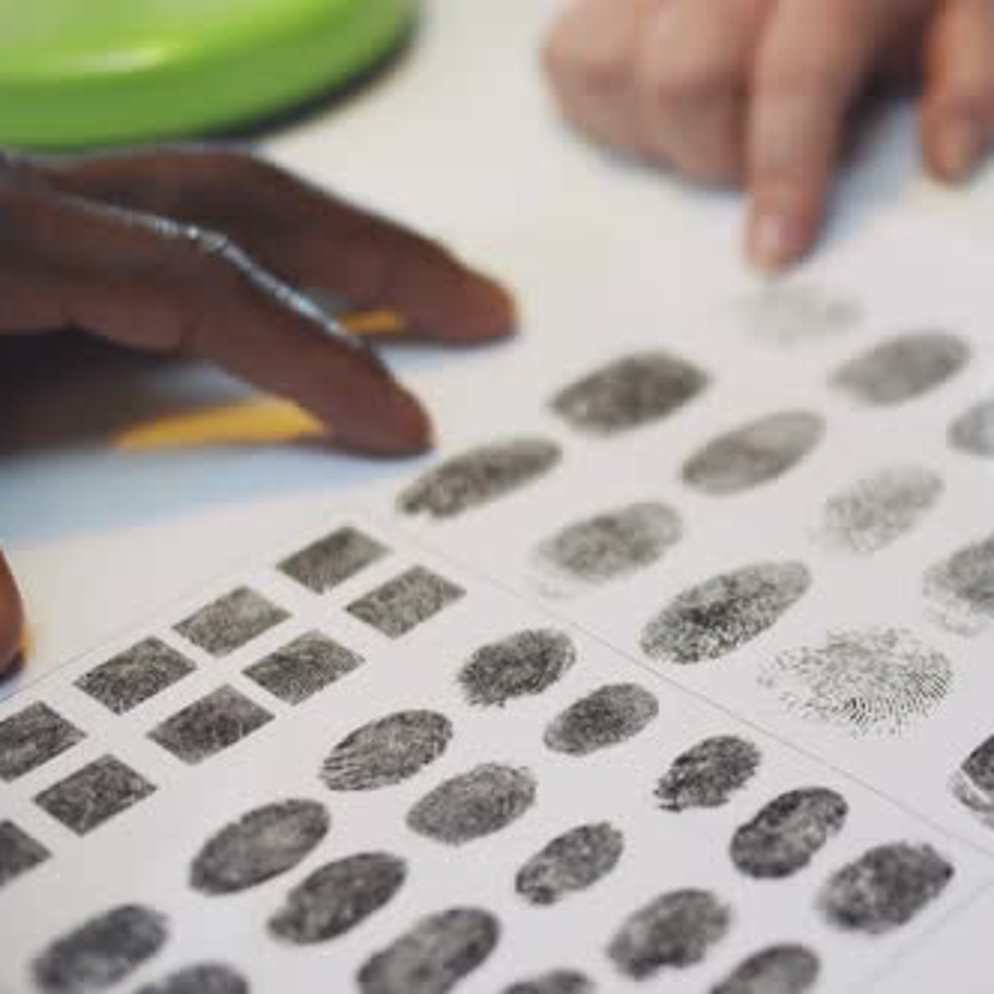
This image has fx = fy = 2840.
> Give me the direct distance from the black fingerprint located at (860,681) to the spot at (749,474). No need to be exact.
Looks like 6 cm.
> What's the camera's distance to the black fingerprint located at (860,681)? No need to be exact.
It's roughly 39 cm from the lens.
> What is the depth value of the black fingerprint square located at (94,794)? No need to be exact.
38 cm, roughly.
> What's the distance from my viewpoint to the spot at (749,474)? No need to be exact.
Somewhere near 44 cm.
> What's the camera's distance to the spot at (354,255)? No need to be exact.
It's 47 cm away.
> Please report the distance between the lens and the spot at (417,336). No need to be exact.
48 cm or so.
